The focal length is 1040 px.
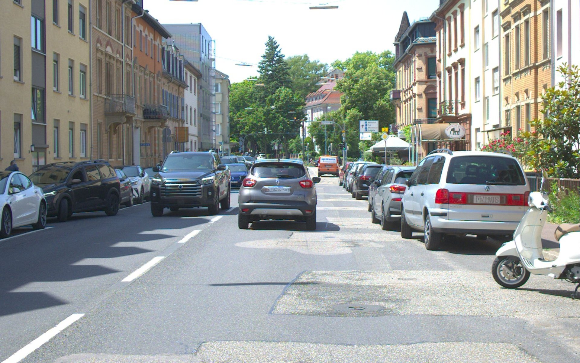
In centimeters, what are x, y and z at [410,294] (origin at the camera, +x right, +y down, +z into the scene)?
(143, 135, 1205)

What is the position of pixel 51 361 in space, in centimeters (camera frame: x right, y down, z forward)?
(-182, 141, 798)

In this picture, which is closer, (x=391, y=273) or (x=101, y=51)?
(x=391, y=273)

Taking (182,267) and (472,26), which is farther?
(472,26)

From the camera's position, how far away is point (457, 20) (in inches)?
2607

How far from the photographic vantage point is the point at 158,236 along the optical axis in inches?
840

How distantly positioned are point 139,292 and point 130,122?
42646 mm

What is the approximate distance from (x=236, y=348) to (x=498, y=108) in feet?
146

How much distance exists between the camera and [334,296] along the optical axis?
11894 mm

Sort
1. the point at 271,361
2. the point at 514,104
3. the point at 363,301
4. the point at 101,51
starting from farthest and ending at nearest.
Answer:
the point at 101,51
the point at 514,104
the point at 363,301
the point at 271,361

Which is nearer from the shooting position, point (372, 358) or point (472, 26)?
point (372, 358)

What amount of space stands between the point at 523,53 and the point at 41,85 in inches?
793

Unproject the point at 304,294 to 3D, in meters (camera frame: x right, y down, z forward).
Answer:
(0.19, 1.35, 12.09)

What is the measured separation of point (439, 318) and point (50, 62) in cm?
3314

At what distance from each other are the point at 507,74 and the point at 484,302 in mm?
39661

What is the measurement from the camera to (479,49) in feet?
190

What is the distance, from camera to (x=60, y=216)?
28073mm

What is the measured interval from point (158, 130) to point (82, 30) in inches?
934

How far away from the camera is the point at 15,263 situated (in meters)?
16.4

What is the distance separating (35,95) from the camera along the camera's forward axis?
1515 inches

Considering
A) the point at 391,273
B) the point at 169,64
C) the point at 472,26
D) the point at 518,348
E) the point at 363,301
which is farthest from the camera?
the point at 169,64

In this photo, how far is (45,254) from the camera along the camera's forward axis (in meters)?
17.8

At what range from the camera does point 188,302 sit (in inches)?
451
